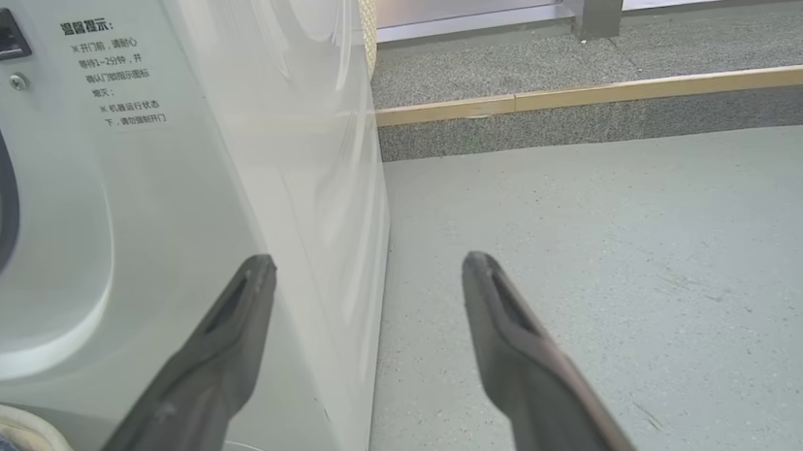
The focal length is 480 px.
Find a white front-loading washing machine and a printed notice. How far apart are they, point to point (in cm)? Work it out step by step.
White front-loading washing machine: at (72, 13), depth ≈ 18.6 cm
Printed notice: at (106, 51), depth ≈ 19.5 cm
Offset in the image plane ≈ 1.6 cm
Depth offset = 19.5 − 18.6 = 0.9 cm
Distance = √(offset in the image plane² + depth offset²) = √(1.6² + 0.9²) = 1.8 cm
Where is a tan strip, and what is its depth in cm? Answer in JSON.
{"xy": [718, 82], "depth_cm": 82.8}
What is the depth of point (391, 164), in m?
0.972
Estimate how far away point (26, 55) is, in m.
0.217
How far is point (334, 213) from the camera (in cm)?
41.1
